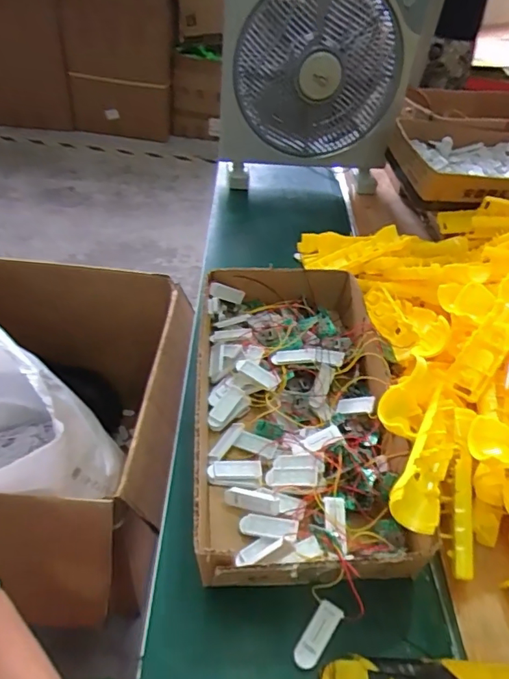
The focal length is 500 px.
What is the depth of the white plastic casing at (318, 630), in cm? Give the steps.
Edges: (335, 605), (298, 668)
Real span ≈ 6.5 cm
Span in pixels = √((335 − 298)² + (668 − 605)²) = 73 px
Depth = focal length × real span / span in pixels = 500 × 6.5 / 73 = 44.5 cm
